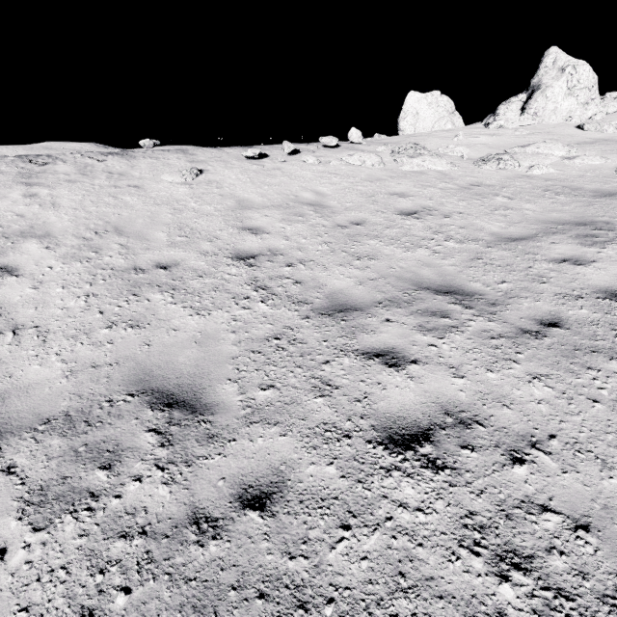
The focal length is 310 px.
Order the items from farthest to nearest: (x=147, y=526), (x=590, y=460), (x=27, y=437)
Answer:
(x=27, y=437) > (x=590, y=460) > (x=147, y=526)

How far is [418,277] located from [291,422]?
3534 millimetres

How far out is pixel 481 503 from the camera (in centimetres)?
228

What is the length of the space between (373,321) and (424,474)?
2.12 m

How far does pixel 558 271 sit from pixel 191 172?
8999 mm

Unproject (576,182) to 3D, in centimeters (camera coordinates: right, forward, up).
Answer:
(748, 859, 350)

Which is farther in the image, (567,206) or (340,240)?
(567,206)

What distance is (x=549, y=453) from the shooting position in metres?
2.57

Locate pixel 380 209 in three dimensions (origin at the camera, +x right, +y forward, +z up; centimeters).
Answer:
(175, 753, 241)

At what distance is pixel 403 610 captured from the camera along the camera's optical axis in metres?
1.82

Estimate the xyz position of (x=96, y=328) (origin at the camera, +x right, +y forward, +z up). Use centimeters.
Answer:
(-277, 404, -26)

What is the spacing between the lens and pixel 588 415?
285 cm

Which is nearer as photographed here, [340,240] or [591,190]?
[340,240]

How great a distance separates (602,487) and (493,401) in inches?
36.3

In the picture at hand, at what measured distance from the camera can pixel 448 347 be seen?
372 cm

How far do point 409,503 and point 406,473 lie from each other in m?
0.23

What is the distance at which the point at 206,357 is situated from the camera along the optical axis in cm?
374

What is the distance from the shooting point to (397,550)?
2.07 m

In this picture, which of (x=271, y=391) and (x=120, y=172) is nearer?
(x=271, y=391)

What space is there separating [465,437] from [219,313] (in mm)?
3365

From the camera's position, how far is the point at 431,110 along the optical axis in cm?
1717

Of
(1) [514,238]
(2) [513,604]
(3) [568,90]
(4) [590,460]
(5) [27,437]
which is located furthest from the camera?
(3) [568,90]

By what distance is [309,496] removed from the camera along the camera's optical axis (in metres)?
2.36
